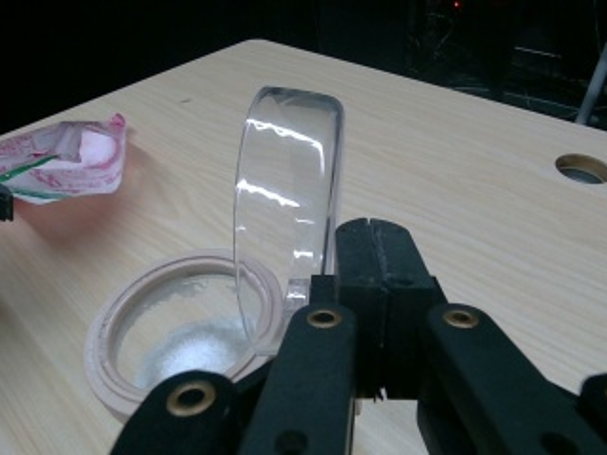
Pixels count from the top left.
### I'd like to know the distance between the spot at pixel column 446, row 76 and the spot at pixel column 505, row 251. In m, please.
1.774

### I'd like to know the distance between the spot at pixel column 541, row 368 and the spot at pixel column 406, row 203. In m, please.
0.166

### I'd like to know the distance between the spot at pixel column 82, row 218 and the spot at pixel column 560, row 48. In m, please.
2.087

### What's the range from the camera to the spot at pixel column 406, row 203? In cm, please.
35.2

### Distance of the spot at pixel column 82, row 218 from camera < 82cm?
yep

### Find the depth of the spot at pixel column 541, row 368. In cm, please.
23.2

